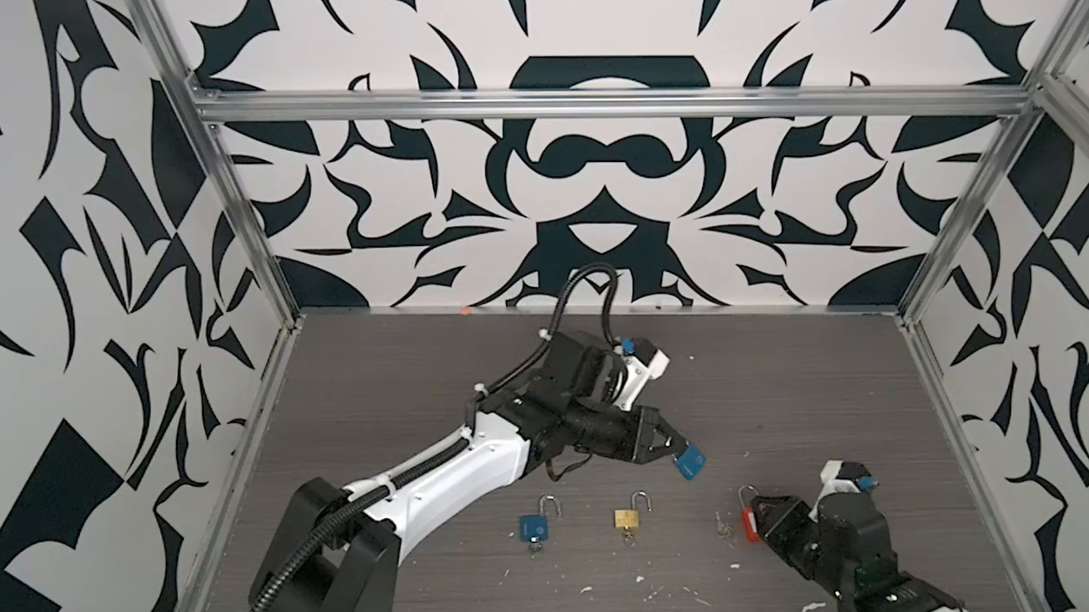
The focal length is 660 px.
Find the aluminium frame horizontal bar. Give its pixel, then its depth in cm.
(993, 102), 96.5 cm
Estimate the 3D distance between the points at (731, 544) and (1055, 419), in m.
0.482
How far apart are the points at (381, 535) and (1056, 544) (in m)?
0.936
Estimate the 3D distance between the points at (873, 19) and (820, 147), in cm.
19.1
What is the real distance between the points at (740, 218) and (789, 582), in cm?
60.7
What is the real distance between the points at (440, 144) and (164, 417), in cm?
56.6
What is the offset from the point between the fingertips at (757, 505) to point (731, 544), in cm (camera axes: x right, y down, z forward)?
-1.9, 6.8, 6.3
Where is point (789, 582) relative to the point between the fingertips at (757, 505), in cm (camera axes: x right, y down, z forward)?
5.2, 11.3, 3.0
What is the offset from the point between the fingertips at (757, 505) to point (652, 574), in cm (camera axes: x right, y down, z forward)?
-13.6, 10.4, 4.0
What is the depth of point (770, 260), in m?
1.218
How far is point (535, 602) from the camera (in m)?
0.897
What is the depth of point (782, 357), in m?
1.218
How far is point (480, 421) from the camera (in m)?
0.624
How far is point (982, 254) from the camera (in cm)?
108.8
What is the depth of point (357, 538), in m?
0.467
